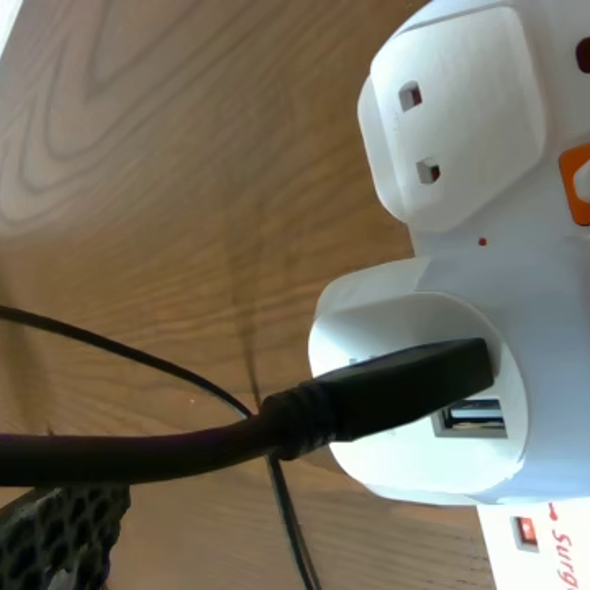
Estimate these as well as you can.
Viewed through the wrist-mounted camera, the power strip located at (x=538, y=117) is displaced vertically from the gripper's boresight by 2.3 inches up.
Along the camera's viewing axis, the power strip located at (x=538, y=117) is 4.1 inches out.
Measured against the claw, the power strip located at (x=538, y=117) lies right.
